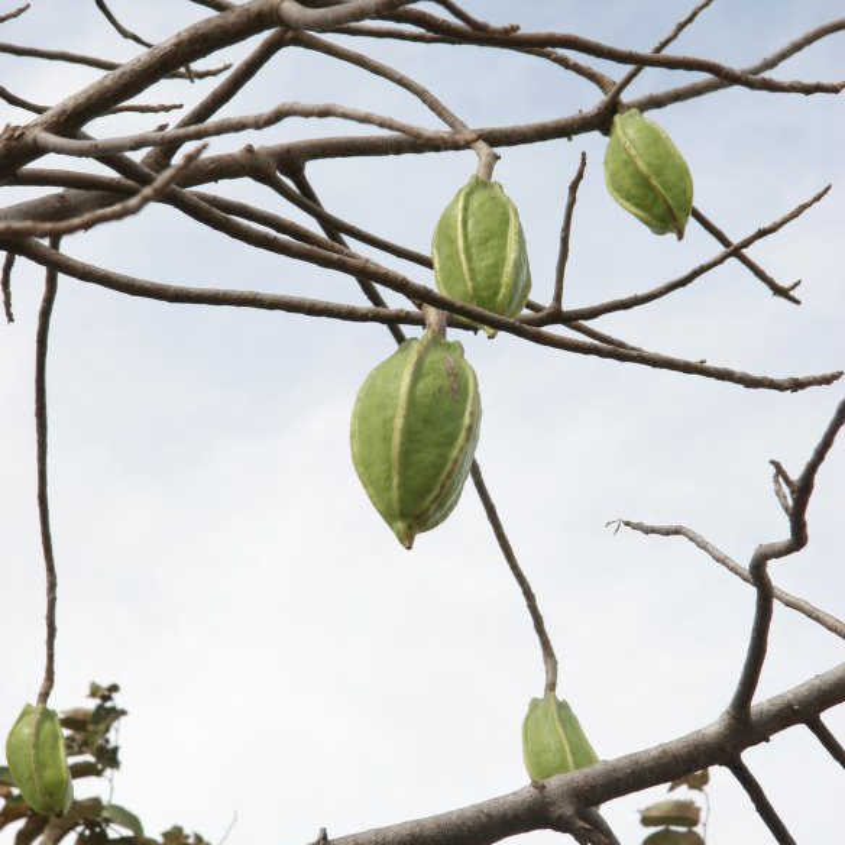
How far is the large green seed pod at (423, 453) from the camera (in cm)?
366.0
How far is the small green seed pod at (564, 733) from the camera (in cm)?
401.0
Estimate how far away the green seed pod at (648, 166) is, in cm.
387.9
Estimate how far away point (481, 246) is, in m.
3.738
